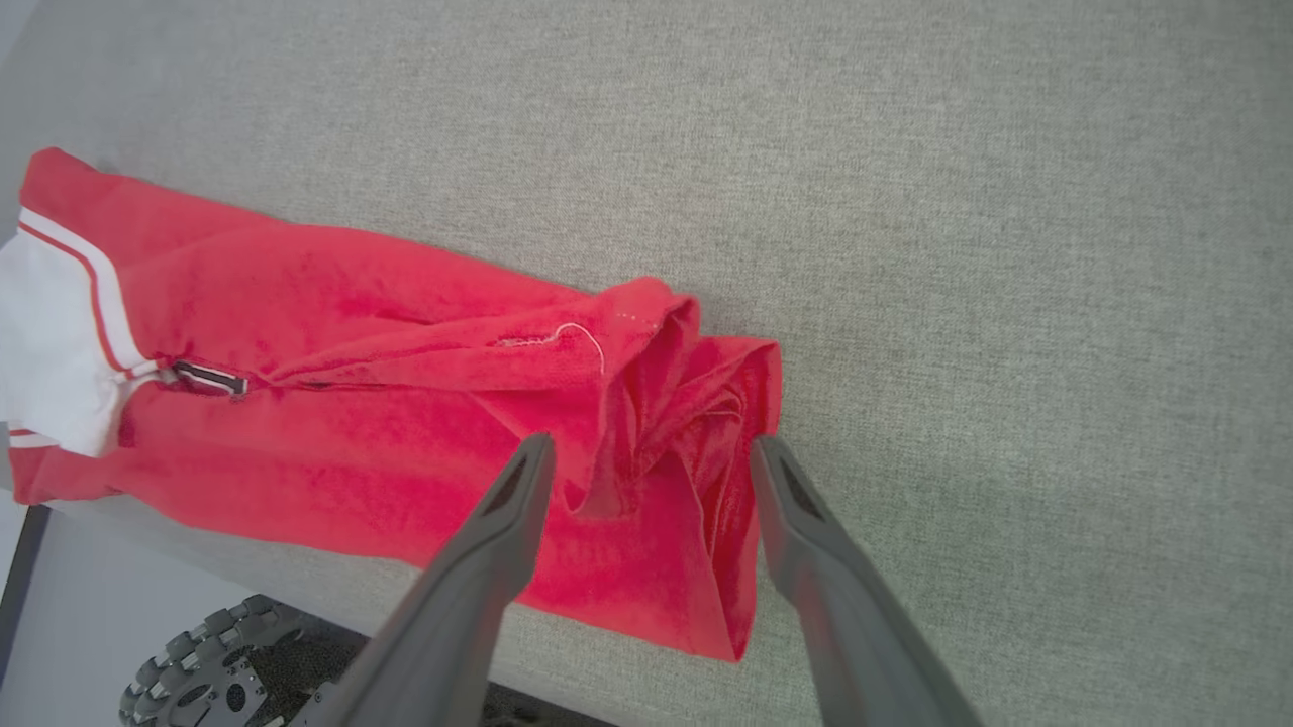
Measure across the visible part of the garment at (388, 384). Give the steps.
Physical size ≈ 12.2 cm
Opposite edges: (350, 553), (420, 244)
Size in pixels = √((420 - 350)² + (553 - 244)²) = 317 px
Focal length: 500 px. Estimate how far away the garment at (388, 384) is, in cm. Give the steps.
Depth = focal length × physical size / size in pixels = 500 × 12.2 / 317 = 19.2 cm
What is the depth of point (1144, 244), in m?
0.144
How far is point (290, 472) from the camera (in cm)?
19.9
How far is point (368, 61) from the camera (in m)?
0.239
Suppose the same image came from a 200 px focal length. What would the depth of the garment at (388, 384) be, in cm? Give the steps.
Depth = focal length × physical size / size in pixels = 200 × 12.2 / 317 = 7.7 cm
